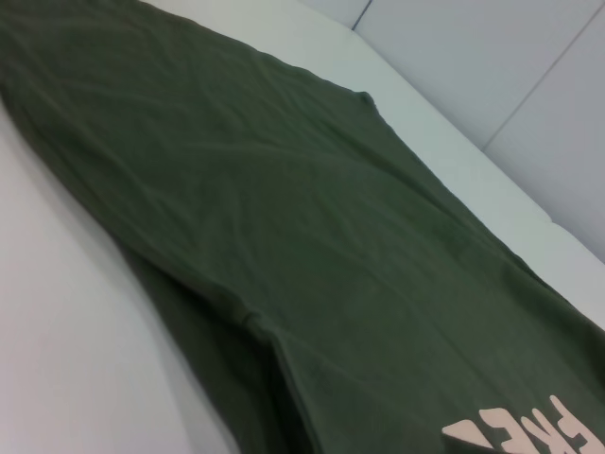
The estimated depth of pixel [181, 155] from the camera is 36.8 cm.
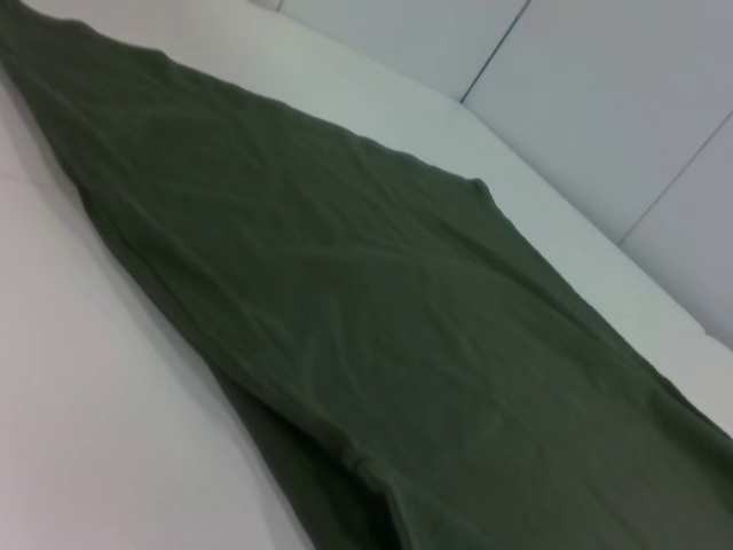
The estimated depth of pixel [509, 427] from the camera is 38.2 cm.
